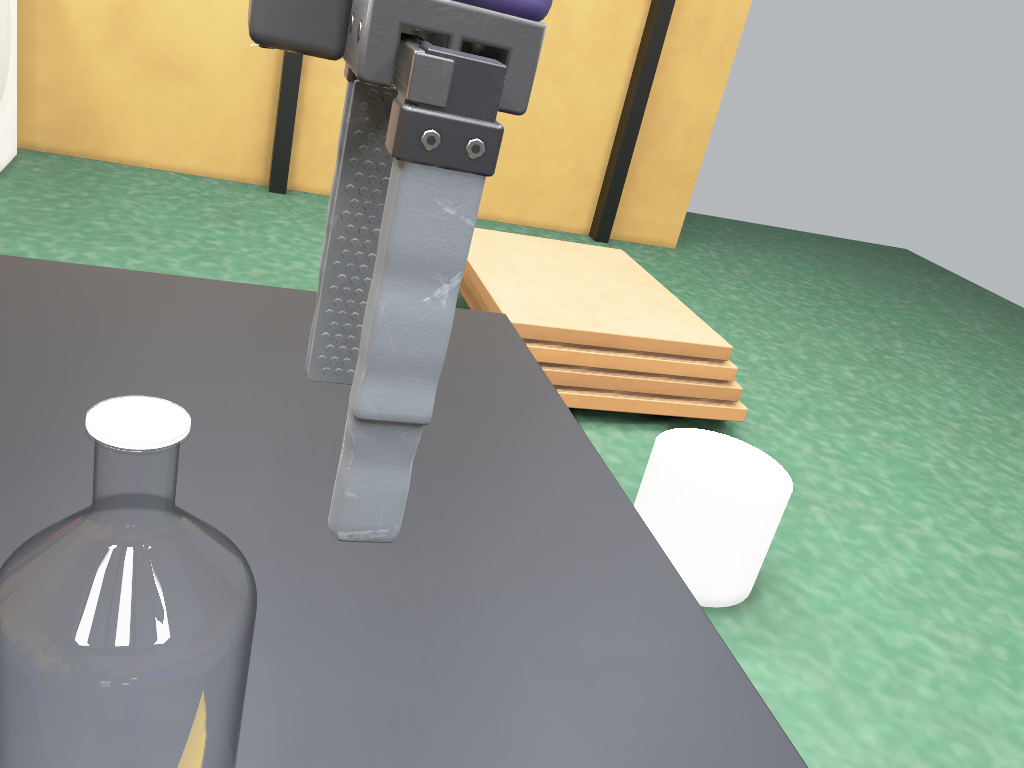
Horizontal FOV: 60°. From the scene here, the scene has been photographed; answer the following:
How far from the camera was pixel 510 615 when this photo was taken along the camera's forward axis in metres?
0.513

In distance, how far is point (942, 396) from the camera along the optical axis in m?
3.732

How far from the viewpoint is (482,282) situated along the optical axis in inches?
110.95

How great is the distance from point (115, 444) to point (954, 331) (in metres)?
5.167

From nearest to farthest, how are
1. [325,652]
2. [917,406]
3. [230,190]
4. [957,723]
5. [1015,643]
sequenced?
1. [325,652]
2. [957,723]
3. [1015,643]
4. [917,406]
5. [230,190]

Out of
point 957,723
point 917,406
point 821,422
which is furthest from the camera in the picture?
point 917,406

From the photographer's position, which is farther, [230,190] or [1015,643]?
[230,190]

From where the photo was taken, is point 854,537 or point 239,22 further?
point 239,22

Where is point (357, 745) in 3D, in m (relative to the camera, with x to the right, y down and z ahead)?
(-0.070, 0.164, 0.405)

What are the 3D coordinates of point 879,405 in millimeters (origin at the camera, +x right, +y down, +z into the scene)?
(1423, 83, 3454)

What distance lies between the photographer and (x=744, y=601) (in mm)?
2043

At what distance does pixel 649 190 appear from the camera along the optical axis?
485.2cm

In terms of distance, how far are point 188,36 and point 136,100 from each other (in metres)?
0.371

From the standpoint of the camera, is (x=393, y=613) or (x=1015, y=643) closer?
(x=393, y=613)

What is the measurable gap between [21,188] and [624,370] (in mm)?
2494

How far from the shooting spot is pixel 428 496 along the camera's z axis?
60.7 centimetres

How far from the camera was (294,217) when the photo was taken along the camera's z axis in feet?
12.970

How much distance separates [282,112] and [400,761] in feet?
13.342

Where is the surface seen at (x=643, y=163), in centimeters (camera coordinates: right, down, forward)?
(70.3, -117.9, 477.1)

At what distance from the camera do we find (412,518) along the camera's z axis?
1.899ft

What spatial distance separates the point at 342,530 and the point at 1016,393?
443.7 centimetres

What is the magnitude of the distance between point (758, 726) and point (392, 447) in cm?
34.8

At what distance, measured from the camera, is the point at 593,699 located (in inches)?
18.35
